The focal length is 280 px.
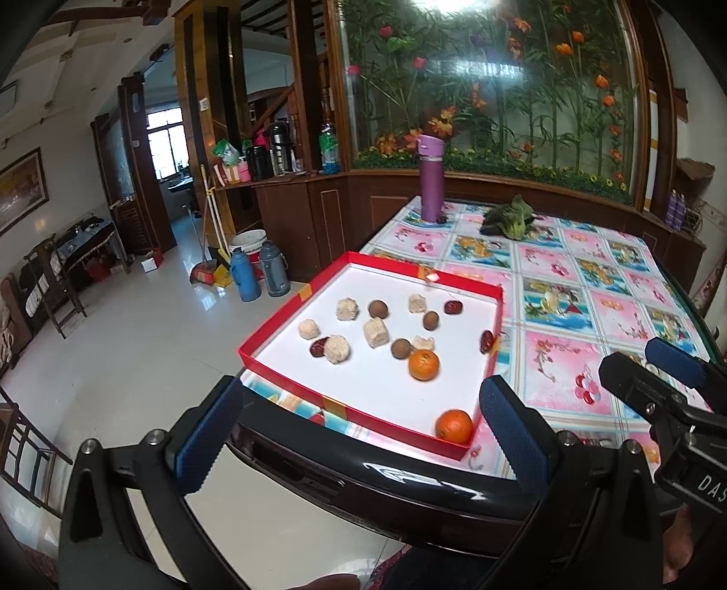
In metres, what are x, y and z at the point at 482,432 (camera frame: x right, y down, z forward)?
(0.115, 0.125, 0.225)

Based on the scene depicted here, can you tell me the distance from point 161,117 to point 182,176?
1.500 meters

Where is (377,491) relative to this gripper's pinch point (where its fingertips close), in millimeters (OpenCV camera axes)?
(14, 125, 64)

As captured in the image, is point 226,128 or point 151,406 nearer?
point 151,406

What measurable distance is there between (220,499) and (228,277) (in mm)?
1682

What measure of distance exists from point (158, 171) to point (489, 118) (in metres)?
5.271

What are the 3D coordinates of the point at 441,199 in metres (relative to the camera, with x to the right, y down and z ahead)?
(0.201, -0.250, 0.643)

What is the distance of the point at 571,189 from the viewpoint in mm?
1080

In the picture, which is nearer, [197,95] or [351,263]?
[351,263]

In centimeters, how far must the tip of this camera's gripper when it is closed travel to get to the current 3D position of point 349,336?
20.8

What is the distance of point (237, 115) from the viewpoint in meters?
1.666

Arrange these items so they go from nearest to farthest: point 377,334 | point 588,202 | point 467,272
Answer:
1. point 377,334
2. point 467,272
3. point 588,202

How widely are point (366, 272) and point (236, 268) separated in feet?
4.719

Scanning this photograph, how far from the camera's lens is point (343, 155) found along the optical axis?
1.462 m

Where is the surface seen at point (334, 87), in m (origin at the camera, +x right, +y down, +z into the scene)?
(-0.146, -1.191, 1.232)

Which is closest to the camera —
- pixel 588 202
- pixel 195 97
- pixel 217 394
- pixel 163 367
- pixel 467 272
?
pixel 217 394

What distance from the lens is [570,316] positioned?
1.114 ft

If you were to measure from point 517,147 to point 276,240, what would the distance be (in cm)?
158.8

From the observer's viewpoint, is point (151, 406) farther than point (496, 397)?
Yes

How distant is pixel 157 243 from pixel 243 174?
84.15 inches

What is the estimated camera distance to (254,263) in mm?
1798

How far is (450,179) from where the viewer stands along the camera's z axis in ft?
4.270

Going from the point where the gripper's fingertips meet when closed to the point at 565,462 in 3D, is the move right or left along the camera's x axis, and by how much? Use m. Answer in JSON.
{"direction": "right", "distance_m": 0.057}

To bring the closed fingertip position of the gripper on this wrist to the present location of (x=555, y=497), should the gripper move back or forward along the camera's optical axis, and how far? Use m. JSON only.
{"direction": "back", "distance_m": 0.089}

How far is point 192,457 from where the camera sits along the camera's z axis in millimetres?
61

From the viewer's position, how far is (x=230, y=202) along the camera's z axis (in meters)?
1.884

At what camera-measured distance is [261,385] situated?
285 millimetres
